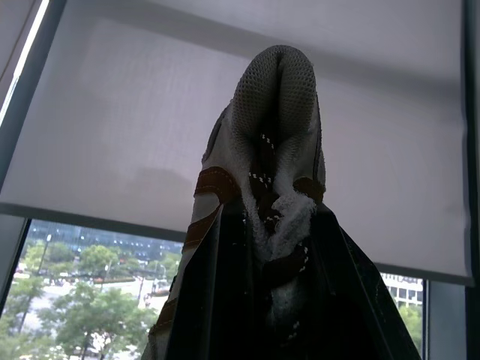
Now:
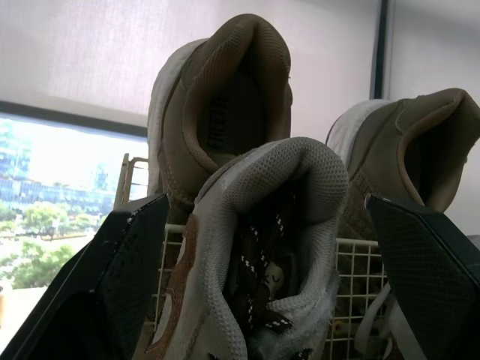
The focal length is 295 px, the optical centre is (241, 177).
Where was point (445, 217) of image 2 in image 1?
on the gripper
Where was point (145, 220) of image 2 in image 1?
on the gripper
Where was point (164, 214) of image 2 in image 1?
on the gripper
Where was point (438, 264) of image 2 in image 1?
on the gripper
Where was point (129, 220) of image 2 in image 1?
on the gripper
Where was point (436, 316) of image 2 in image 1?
on the gripper
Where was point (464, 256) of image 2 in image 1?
on the gripper
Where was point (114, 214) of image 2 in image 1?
on the gripper
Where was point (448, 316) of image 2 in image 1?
on the gripper
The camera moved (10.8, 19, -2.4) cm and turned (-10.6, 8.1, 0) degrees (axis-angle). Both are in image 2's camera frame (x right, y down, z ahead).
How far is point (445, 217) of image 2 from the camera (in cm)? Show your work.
Match in image 1: it moves with the camera, so can't triangulate
Depth by eye ≈ 7.6 cm
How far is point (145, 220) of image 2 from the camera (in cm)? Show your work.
Match in image 1: it moves with the camera, so can't triangulate
Depth by eye ≈ 8.2 cm
